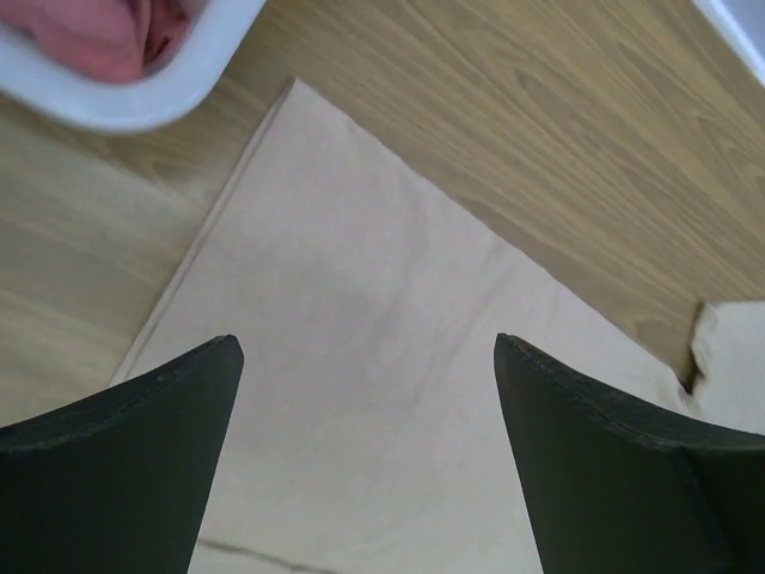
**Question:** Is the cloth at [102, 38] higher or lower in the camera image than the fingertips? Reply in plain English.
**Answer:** The cloth at [102, 38] is higher in the camera image.

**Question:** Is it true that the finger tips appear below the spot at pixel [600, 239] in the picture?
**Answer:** Yes.

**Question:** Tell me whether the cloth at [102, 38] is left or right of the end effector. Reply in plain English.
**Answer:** Left!

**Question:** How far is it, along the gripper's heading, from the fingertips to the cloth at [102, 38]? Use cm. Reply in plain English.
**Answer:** 8.1 centimeters from the fingertips.

